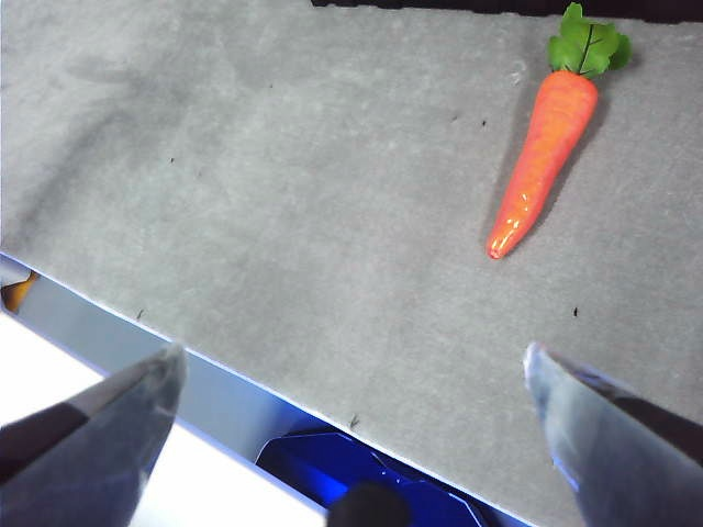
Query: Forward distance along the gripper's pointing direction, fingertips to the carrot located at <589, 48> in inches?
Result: 9.9
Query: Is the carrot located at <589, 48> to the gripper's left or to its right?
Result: right
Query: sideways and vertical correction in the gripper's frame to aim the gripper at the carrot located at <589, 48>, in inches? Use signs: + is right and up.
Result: (6.2, 3.4)
